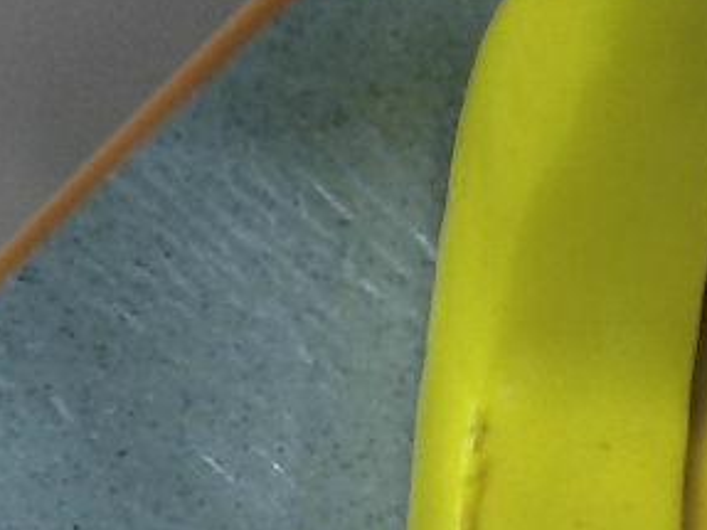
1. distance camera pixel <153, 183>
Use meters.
Approximately 0.173 meters
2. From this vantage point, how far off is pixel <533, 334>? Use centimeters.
Approximately 15.2 centimeters
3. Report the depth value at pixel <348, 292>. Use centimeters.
Approximately 17.5 centimeters
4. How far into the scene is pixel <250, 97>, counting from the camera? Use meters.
Approximately 0.171 meters
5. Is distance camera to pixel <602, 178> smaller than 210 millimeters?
Yes
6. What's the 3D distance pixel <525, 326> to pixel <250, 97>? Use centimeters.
Approximately 5.4 centimeters
